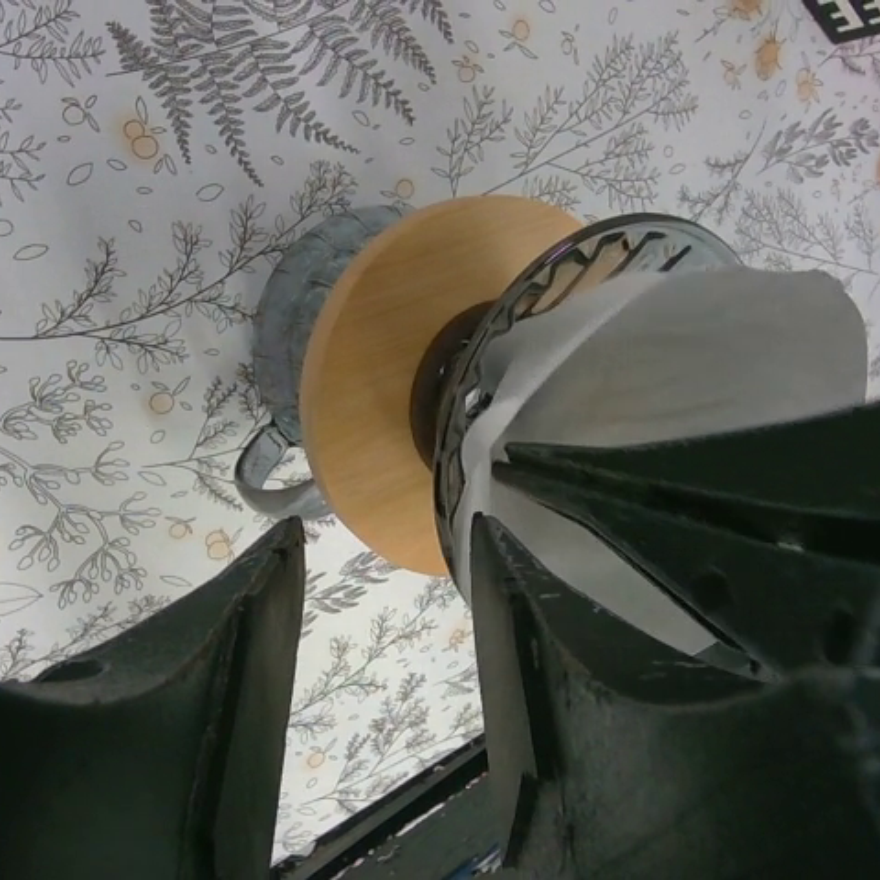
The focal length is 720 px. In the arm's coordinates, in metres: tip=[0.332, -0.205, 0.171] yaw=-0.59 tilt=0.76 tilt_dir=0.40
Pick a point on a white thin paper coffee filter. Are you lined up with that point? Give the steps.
White thin paper coffee filter: at (792, 367)
Where the gripper would land, going straight down: (203, 402)
Gap right in the picture ≈ 0.116 m
Gap up in the picture ≈ 0.028 m
Picture right, in the arm's axes = (cos(yaw), sin(yaw)) = (cos(-0.59), sin(-0.59)) = (0.831, -0.556)
Picture up, in the arm's axes = (-sin(yaw), cos(yaw)) = (0.556, 0.831)
Move = gap right × picture right + gap up × picture up = 0.116 × (0.831, -0.556) + 0.028 × (0.556, 0.831) = (0.112, -0.041) m
Target = tip + move = (0.332, -0.205) + (0.112, -0.041) = (0.444, -0.246) m
Length of the move = √(0.112² + (-0.041)²) = 0.119 m
Lined up (within 0.02 m)? 0.119 ≥ 0.02, so no
